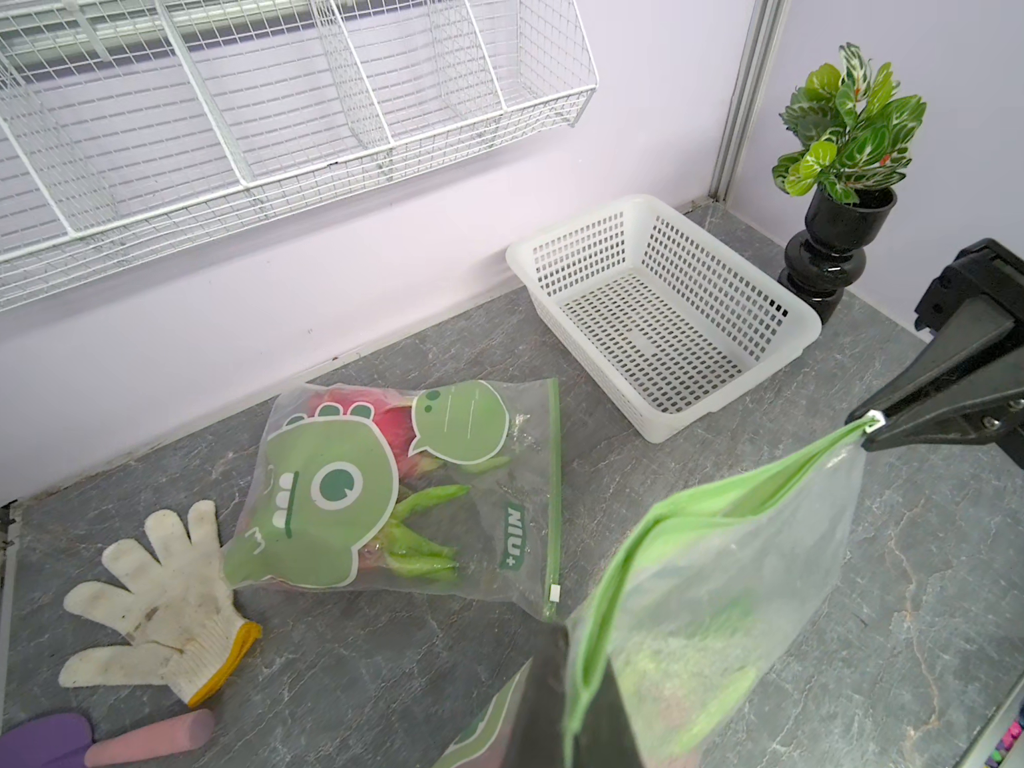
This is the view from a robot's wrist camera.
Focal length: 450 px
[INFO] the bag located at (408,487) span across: 19 centimetres
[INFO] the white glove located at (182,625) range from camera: 44 centimetres
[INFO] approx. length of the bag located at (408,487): 30 centimetres
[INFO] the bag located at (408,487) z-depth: 44 centimetres
